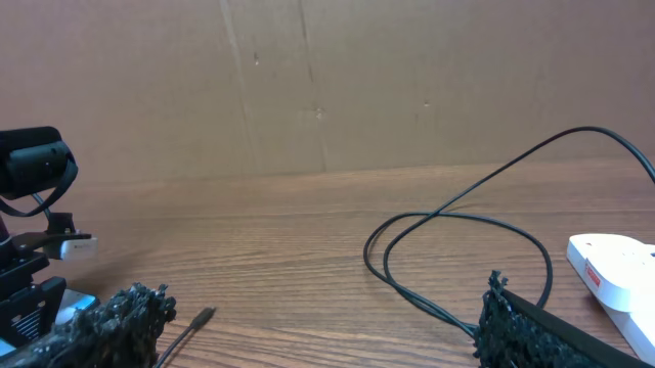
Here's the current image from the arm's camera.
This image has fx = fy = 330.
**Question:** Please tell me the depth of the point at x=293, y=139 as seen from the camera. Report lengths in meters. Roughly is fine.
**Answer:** about 0.66 m

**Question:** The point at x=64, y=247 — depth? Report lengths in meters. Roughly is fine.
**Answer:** about 0.37 m

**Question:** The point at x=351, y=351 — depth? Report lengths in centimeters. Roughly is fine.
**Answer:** about 29 cm

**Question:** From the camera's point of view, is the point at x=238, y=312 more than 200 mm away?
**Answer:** yep

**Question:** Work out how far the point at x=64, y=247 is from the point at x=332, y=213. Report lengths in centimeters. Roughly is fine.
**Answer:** about 34 cm

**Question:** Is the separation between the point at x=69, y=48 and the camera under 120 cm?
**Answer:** yep

